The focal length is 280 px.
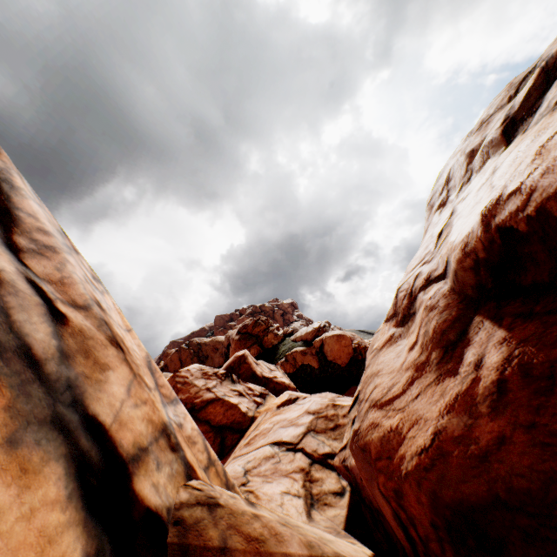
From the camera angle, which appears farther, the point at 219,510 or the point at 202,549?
the point at 219,510

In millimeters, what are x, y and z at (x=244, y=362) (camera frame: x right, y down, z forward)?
(-2908, 7106, 23562)

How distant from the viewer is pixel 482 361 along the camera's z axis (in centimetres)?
477

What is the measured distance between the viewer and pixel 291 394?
17.9m

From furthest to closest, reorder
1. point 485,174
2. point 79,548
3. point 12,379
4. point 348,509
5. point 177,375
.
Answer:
point 177,375 → point 485,174 → point 348,509 → point 12,379 → point 79,548

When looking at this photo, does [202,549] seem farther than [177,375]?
No

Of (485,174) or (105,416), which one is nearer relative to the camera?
(105,416)

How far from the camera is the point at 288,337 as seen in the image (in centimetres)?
5850

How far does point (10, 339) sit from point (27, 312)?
0.61 m

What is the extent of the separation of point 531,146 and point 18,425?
29.8 ft

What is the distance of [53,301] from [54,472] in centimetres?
276

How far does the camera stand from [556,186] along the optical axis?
402cm

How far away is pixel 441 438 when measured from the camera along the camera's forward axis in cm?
464

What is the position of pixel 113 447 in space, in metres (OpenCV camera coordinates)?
(-2.52, 2.59, 4.26)

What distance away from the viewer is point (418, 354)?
6.57 metres

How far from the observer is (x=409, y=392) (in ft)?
19.7

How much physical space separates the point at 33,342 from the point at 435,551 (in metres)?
6.96

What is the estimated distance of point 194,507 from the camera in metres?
4.84

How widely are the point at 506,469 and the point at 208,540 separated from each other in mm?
4508

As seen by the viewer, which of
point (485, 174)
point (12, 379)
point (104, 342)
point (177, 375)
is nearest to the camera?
point (12, 379)

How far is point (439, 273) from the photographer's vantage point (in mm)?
7480

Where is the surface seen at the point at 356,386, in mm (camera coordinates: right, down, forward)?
(10549, 14675, 37719)

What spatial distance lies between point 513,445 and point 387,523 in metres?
3.68
